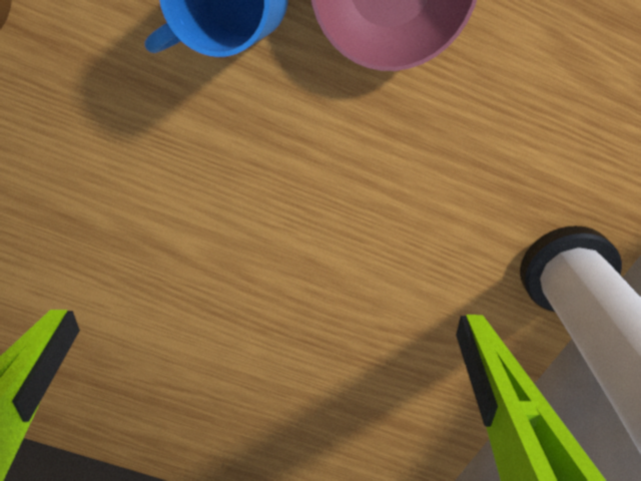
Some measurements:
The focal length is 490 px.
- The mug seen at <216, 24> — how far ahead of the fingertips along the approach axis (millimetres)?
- That'd be 341 millimetres.
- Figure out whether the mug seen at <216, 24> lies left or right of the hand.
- Hmm, left.
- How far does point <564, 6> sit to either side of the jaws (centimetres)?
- Close to 20.4 centimetres right.
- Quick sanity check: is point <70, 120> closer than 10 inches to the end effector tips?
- No.
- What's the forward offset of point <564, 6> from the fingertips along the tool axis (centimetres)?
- About 34.4 centimetres.
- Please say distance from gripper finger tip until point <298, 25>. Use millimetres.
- Around 353 millimetres to point <298, 25>.
